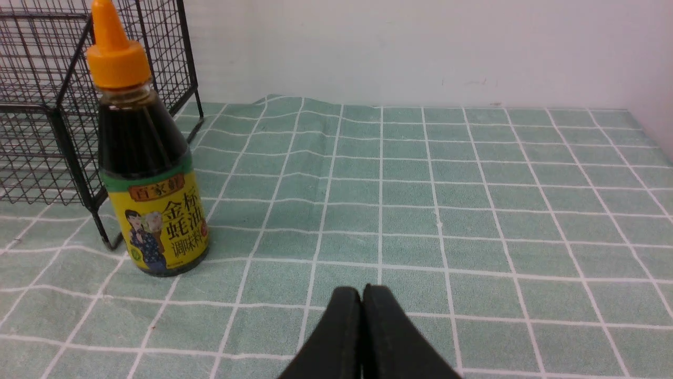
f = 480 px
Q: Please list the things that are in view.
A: Sauce bottle, black wire rack, checked cloth, dark gripper
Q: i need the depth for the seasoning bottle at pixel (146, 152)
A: about 11.9 inches
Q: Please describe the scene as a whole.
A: A table is covered with a green cloth bearing a grid of white lines, and most of its surface is empty. At the left, a dark bottle with an orange cap and a yellow label stands next to a black wire mesh rack. A pale wall forms the background, and the dark tips of a gripper appear at the bottom edge.
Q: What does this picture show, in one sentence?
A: The picture shows a dark, orange-capped bottle beside a black wire mesh rack on a table with a green and white checked cloth, with the tips of a gripper in the foreground.
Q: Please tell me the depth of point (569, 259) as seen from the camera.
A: about 15.5 inches
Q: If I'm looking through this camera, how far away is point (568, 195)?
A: about 18.5 inches
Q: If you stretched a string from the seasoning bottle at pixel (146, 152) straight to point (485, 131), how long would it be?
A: about 15.9 inches
